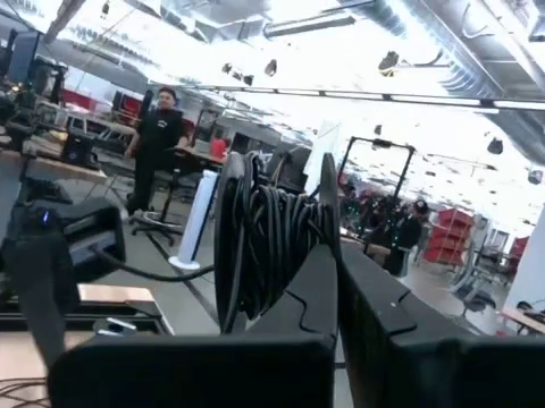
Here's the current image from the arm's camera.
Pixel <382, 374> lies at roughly 6 cm from the camera.
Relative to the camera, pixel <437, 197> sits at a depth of 472 cm.
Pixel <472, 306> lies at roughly 369 cm from the camera.
